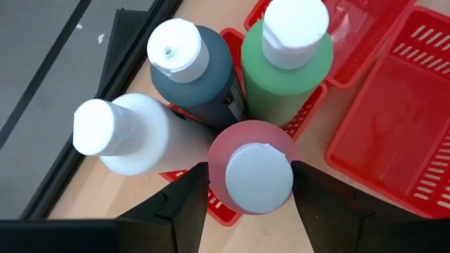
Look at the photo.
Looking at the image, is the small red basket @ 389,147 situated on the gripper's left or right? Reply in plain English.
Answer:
Should be right.
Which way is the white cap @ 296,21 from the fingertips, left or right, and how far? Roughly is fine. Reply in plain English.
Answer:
My estimate is 18mm to the right.
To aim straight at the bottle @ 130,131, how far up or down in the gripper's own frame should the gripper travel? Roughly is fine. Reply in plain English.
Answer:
Nudge it 17mm up.
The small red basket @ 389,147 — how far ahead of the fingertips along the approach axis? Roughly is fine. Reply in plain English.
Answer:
The small red basket @ 389,147: 110mm.
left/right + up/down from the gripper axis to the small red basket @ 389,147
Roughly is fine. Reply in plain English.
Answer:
It's 153mm to the right and 40mm down.
